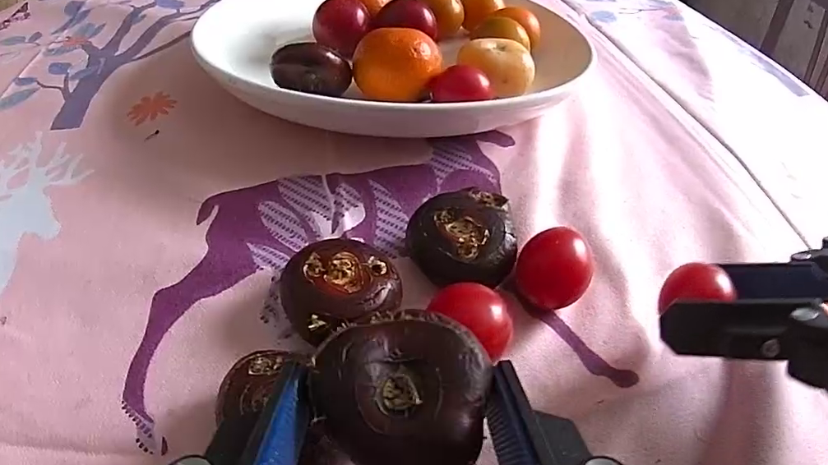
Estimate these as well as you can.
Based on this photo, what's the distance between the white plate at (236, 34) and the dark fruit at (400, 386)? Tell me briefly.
It comes to 11.3in.
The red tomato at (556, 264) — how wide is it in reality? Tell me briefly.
Something like 1.2in.
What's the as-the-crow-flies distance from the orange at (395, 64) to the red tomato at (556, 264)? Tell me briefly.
Roughly 5.2in in a straight line.
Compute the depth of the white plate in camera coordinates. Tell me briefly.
That's 12.1in.
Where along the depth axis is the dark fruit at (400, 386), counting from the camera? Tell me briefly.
4.3in from the camera.
